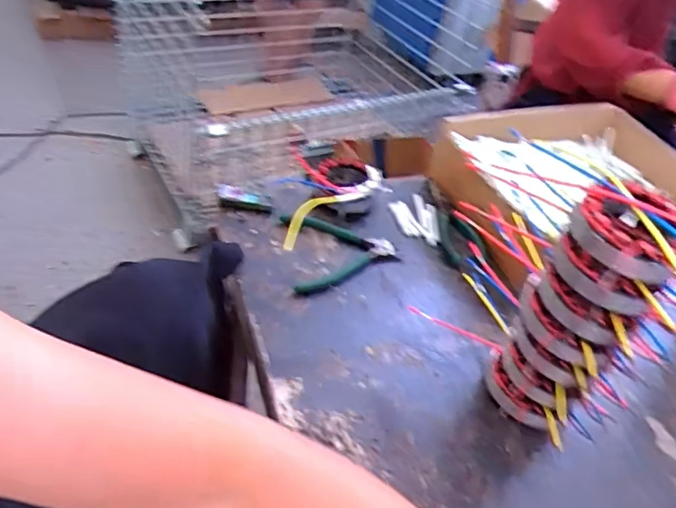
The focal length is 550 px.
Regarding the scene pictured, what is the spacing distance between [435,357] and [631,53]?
792 millimetres

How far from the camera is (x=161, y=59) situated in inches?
58.63

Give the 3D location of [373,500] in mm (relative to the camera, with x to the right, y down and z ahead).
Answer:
(20, 138, 311)

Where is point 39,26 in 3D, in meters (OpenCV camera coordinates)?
(-1.088, -0.830, 2.020)

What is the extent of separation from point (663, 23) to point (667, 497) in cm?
87.4

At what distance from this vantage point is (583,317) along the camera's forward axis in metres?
0.42

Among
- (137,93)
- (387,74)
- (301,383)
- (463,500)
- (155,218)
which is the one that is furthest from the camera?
(387,74)

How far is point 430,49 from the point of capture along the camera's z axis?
1662 millimetres

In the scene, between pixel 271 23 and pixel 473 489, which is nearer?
pixel 473 489

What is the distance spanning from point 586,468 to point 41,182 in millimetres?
1648

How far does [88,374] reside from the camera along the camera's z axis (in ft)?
0.89

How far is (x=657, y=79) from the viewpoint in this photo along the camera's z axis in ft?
3.06

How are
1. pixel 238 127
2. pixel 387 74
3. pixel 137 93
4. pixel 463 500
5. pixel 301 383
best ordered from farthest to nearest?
pixel 387 74 → pixel 137 93 → pixel 238 127 → pixel 301 383 → pixel 463 500

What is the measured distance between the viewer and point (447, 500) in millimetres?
458

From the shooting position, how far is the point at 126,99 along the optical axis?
1694 millimetres

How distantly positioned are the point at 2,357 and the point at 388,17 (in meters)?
1.78

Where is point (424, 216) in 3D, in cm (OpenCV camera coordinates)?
(11.2, -4.9, 72.1)

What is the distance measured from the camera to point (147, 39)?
1.46 metres

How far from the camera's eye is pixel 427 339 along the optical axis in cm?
57.1

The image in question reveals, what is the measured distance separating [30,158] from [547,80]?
1474mm

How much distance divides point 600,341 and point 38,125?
6.064ft

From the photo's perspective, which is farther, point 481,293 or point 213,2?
point 213,2

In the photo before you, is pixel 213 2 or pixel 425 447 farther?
pixel 213 2
